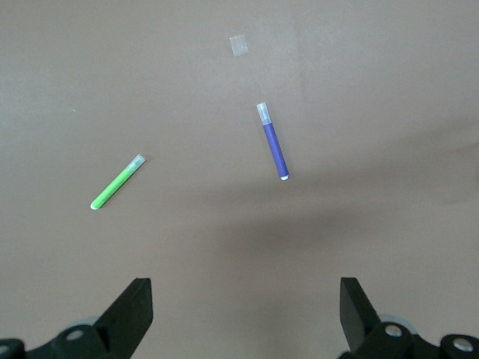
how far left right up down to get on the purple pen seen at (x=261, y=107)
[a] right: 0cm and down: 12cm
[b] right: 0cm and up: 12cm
[b] right: 0cm and up: 12cm
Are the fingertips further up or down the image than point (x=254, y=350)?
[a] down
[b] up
[b] up
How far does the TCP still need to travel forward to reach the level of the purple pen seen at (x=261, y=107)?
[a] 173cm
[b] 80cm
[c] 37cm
[c] 37cm
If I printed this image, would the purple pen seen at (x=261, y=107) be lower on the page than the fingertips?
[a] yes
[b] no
[b] no
